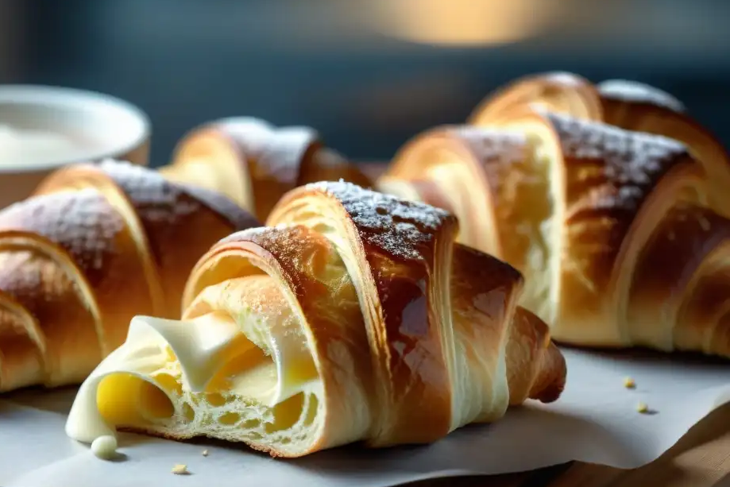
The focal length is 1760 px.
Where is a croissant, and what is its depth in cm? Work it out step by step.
Location: (330, 336)
Opposite edges: (83, 385), (534, 316)
Size in pixels = √((534 − 83)² + (385 − 316)²) = 456 px
Actual size ≈ 12.0 cm
Distance = focal length × actual size ÷ size in pixels = 1760 × 12.0 ÷ 456 = 46.3 cm
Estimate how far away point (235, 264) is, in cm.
48.1
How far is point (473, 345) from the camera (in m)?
0.468
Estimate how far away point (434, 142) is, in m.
0.583
